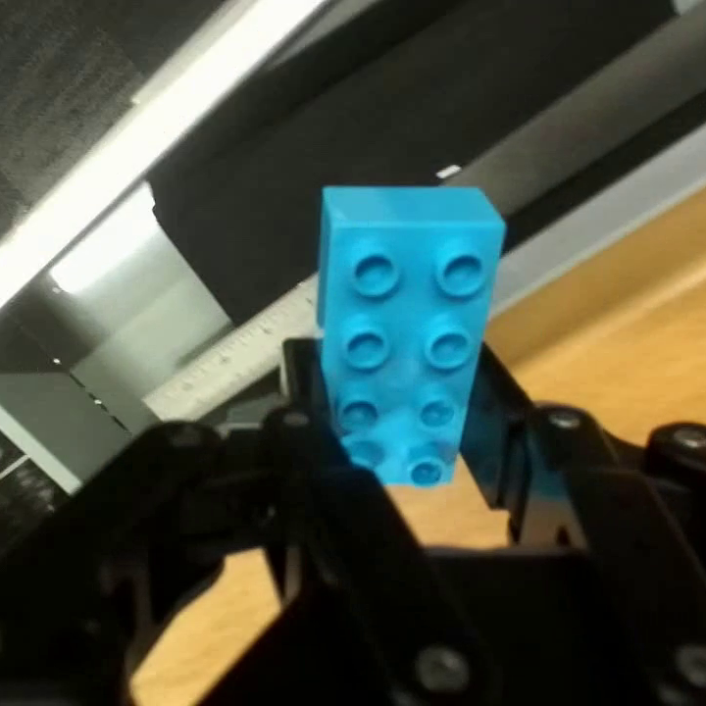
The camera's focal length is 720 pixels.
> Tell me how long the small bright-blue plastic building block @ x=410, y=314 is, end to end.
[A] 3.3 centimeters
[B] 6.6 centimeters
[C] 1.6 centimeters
B
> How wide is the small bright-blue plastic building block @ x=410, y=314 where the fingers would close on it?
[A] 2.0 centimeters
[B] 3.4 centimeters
B
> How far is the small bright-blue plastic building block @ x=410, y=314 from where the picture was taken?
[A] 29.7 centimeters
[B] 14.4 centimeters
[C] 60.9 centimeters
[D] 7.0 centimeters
B
